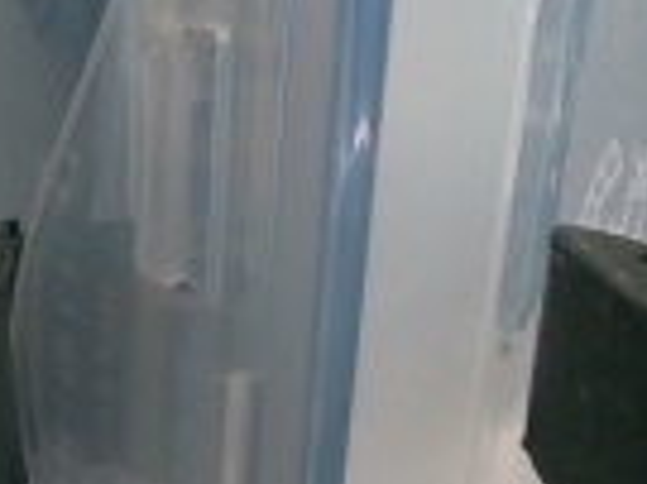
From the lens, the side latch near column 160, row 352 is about 10.2 centimetres away.
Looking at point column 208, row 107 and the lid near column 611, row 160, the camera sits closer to point column 208, row 107.
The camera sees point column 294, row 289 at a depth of 9.5 centimetres.
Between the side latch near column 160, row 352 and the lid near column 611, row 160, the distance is 9.1 centimetres.
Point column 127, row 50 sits 10.0 centimetres from the camera.
